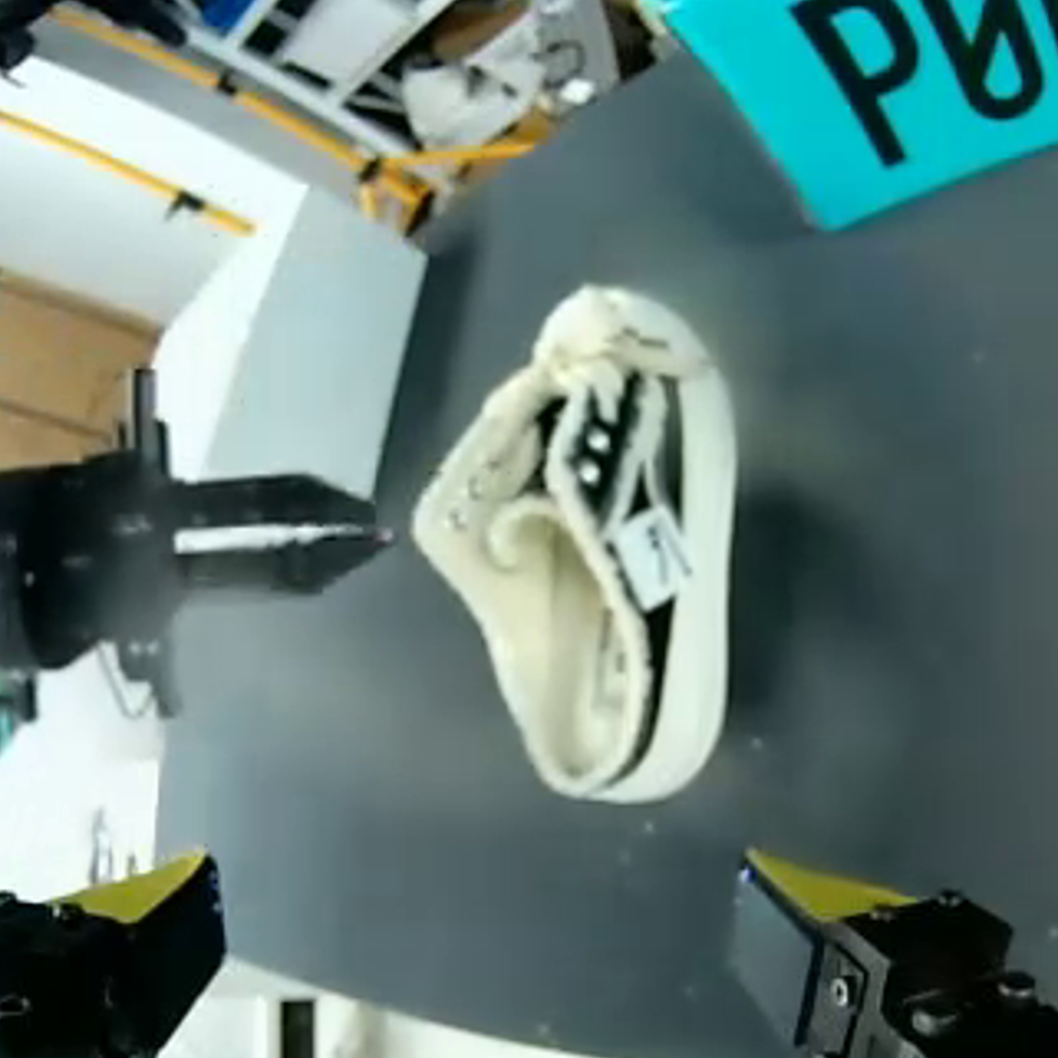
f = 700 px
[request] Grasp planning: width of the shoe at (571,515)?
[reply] Approx. 13.1 cm
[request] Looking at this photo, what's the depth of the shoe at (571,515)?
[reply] Approx. 25.4 cm
